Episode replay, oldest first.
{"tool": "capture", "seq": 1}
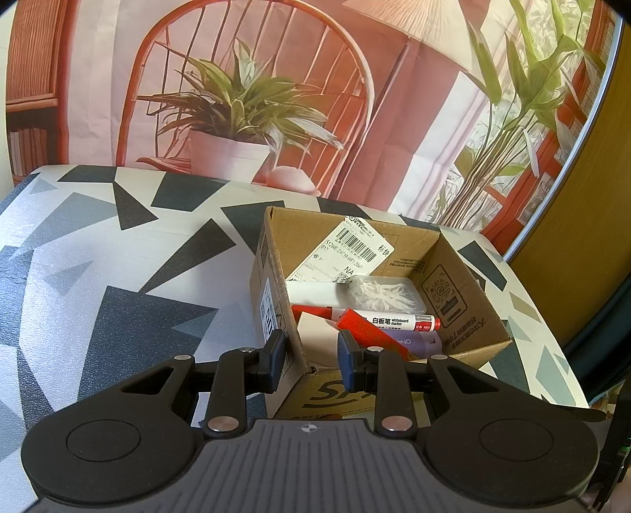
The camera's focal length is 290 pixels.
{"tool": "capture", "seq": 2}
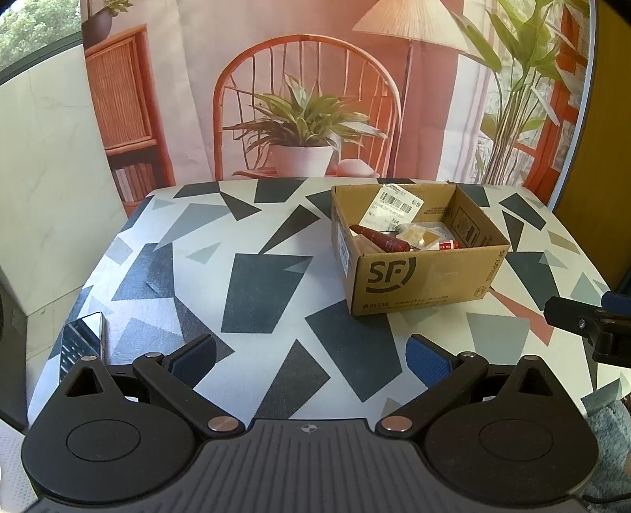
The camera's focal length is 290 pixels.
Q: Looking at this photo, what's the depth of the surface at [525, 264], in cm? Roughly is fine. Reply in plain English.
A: The distance from the camera to the surface at [525, 264] comes out to 43 cm.
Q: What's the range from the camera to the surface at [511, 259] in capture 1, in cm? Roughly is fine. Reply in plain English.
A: The depth of the surface at [511, 259] in capture 1 is 67 cm.
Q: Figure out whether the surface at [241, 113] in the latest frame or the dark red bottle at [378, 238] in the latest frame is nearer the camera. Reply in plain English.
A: Between the surface at [241, 113] in the latest frame and the dark red bottle at [378, 238] in the latest frame, the nearer to the camera turns out to be the dark red bottle at [378, 238] in the latest frame.
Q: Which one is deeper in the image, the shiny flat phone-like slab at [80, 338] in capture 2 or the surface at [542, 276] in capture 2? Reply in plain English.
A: Of the surface at [542, 276] in capture 2 and the shiny flat phone-like slab at [80, 338] in capture 2, the more remote from the camera is the surface at [542, 276] in capture 2.
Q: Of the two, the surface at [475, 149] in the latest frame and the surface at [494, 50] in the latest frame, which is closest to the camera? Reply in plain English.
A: Checking the surface at [475, 149] in the latest frame against the surface at [494, 50] in the latest frame, the one with less depth is the surface at [494, 50] in the latest frame.
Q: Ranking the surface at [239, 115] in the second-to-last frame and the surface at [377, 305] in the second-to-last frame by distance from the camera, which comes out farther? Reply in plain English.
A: Depth comparison of the surface at [239, 115] in the second-to-last frame and the surface at [377, 305] in the second-to-last frame: the farther is the surface at [239, 115] in the second-to-last frame.
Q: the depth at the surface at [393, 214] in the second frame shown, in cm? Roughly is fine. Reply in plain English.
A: Relative to the camera, the surface at [393, 214] in the second frame shown sits at a depth of 43 cm.
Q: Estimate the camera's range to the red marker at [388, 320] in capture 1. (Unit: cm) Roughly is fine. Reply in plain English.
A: The camera sees the red marker at [388, 320] in capture 1 at a depth of 26 cm.
